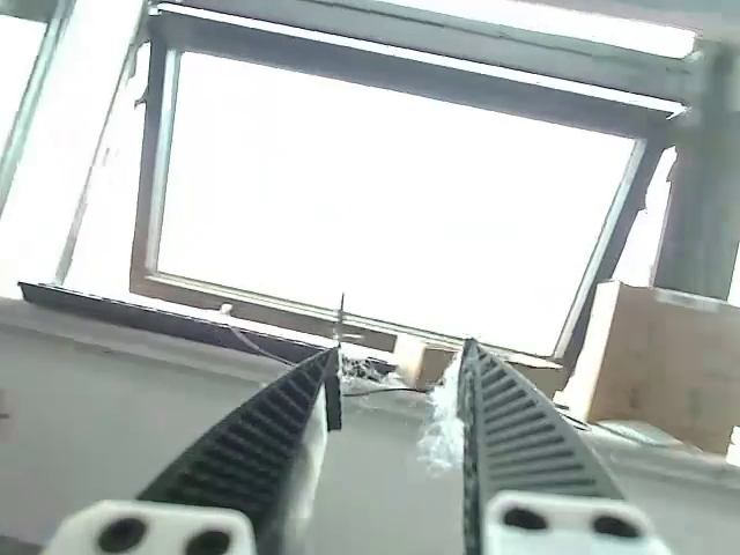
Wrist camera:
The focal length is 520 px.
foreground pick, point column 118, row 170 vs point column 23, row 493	point column 23, row 493
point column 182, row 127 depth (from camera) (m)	1.70
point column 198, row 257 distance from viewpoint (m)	1.66
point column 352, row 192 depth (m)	1.62
